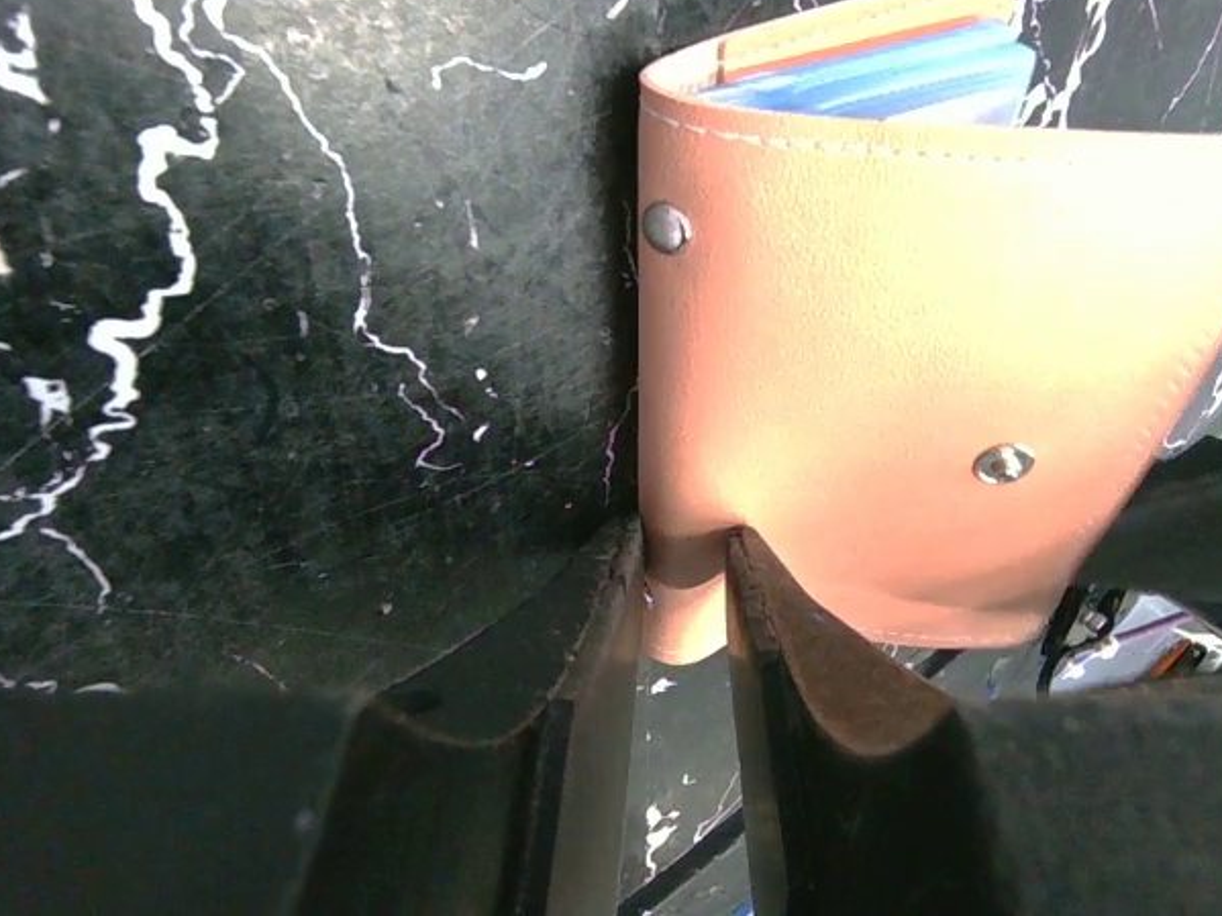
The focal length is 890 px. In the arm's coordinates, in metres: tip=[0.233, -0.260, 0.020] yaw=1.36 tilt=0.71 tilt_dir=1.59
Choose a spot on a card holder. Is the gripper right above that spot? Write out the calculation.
Card holder: pixel (941, 294)
Going straight down, the gripper lands at: (679, 539)
Gap right in the image ≈ 0.024 m
Gap up in the image ≈ 0.050 m
Image right, in the arm's axes = (cos(yaw), sin(yaw)) = (cos(1.36), sin(1.36)) = (0.209, 0.978)
Image up, in the arm's axes = (-sin(yaw), cos(yaw)) = (-0.978, 0.209)
Move = gap right × image right + gap up × image up = 0.024 × (0.209, 0.978) + 0.050 × (-0.978, 0.209) = (-0.044, 0.034) m
New position = tip + move = (0.233, -0.260) + (-0.044, 0.034) = (0.189, -0.226) m
Length of the move = √((-0.044)² + 0.034²) = 0.056 m
Lined up (within 0.02 m)? 0.056 ≥ 0.02, so no
